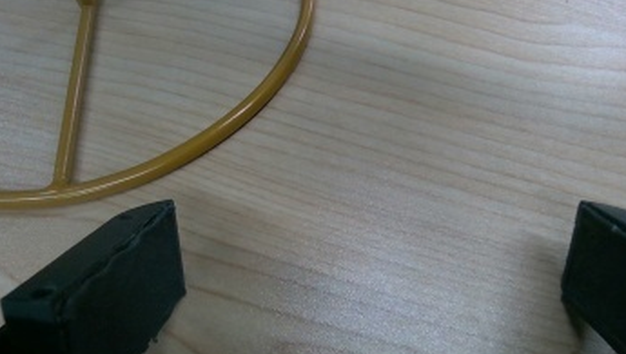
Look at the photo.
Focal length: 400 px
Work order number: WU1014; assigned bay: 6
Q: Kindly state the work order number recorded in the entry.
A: The work order number is WU1014.
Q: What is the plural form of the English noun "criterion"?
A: The plural form of "criterion" is "criteria".
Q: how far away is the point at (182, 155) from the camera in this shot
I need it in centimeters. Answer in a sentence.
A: The point at (182, 155) appears at a camera distance of 13.2 cm.
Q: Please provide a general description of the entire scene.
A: A curved, yellowish-brown rod with a straight bar joined to it lies on a pale surface with a wood grain, and it is only partly in view. Two dark gripper fingers enter the picture from the lower left and the right.
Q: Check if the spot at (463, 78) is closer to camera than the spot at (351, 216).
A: Nope
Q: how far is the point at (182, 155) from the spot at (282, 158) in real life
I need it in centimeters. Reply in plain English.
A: Straight-line distance, the spot at (282, 158) to the point at (182, 155): 3.2 cm.
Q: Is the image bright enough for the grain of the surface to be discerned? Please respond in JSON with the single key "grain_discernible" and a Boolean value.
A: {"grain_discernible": true}
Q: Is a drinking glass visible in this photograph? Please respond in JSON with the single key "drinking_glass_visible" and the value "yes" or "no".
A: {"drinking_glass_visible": "no"}
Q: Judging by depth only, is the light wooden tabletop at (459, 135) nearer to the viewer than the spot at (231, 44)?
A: Yep
